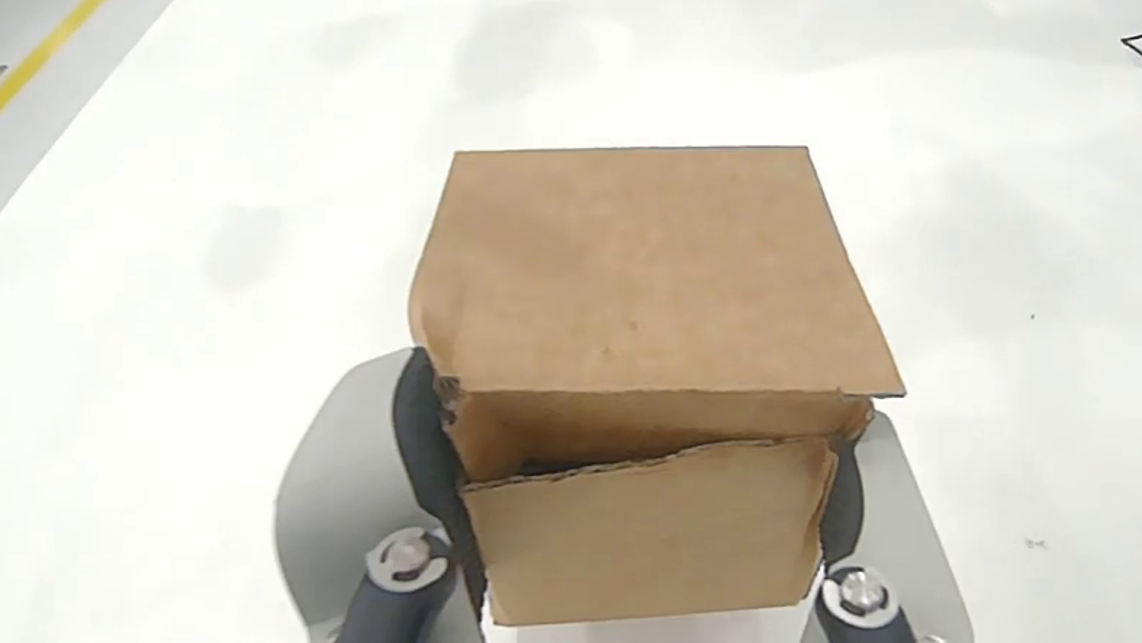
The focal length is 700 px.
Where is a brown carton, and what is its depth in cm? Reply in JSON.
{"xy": [655, 343], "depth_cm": 11.1}
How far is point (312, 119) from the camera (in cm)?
37.2
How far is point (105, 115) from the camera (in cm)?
39.5
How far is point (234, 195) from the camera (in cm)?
34.0
